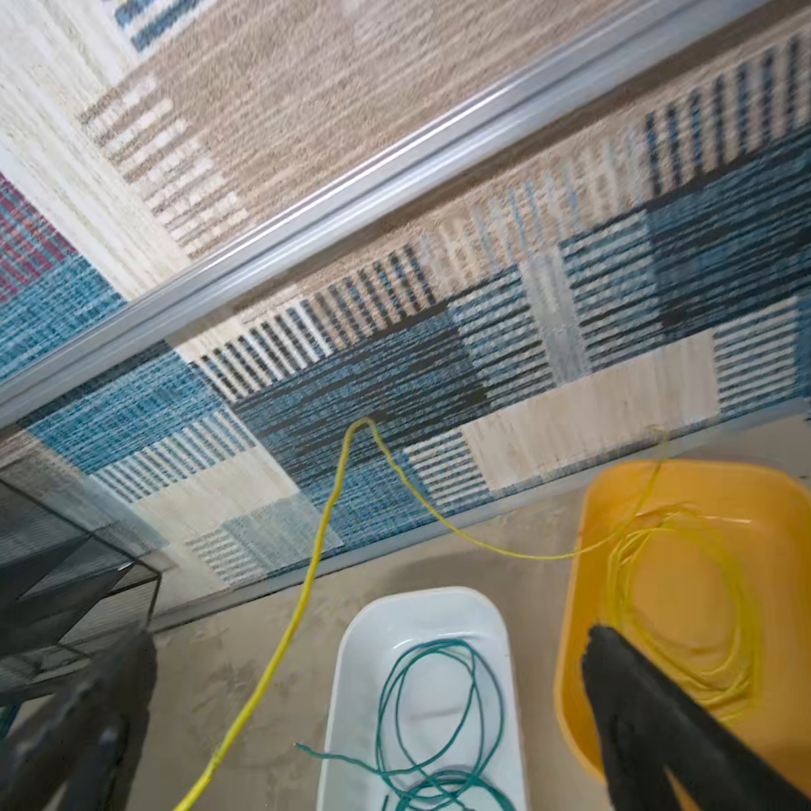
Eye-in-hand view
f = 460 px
To push the orange bin at pixel (802, 722) aside, should the gripper travel along the right or left part of the frame?
Answer: right
Is it true that the part of the orange bin at pixel (802, 722) is anywhere but the right half of the image?
Answer: no
